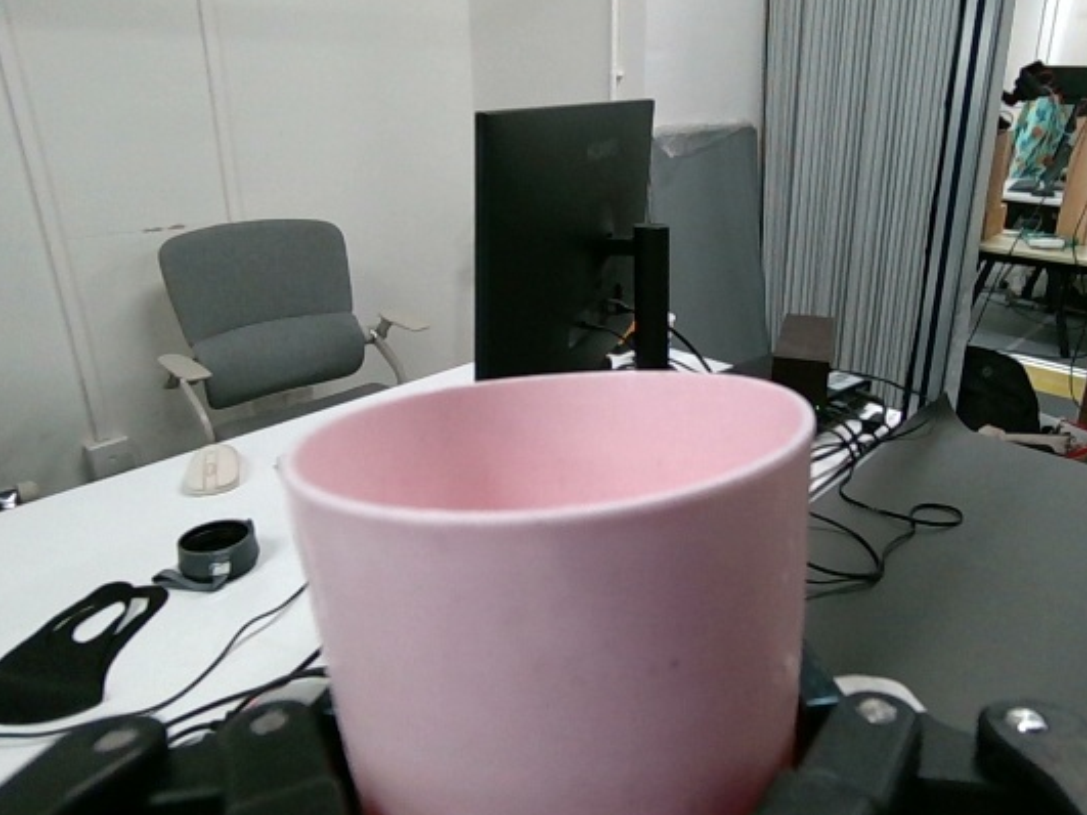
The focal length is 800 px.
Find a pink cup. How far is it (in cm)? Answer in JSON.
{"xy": [553, 564], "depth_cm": 8.2}
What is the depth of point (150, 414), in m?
2.043
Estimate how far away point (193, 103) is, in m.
1.962
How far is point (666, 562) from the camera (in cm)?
8.6
